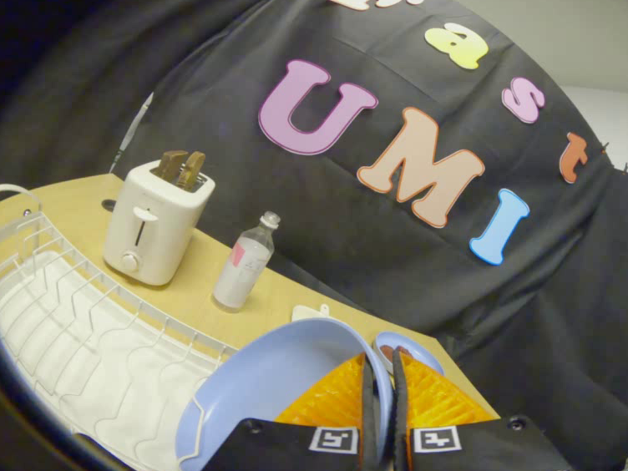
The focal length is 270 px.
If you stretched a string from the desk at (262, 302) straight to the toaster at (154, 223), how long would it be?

Around 282 mm

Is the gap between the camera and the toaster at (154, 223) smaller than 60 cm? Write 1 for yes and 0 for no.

1

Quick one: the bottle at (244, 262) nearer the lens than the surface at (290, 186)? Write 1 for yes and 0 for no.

1

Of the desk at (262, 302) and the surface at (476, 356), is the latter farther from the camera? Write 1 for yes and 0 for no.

1

